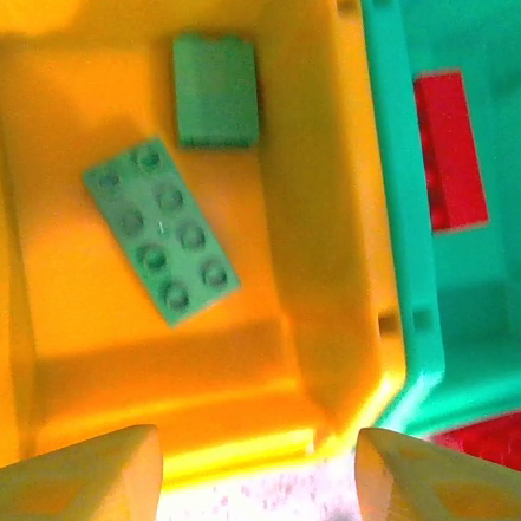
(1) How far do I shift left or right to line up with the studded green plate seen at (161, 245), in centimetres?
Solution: Left by 3.5 cm
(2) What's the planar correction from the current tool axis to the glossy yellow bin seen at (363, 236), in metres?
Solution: Right by 0.028 m and up by 0.028 m
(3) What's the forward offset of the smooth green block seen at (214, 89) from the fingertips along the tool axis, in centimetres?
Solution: Approximately 12.0 cm
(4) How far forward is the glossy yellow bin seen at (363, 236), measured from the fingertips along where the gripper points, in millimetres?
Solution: Approximately 49 mm
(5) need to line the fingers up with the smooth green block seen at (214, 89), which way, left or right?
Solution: Left
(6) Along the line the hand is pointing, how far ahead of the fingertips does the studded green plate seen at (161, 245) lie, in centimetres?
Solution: Approximately 8.5 cm
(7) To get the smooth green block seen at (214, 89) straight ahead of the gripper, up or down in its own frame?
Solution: Up
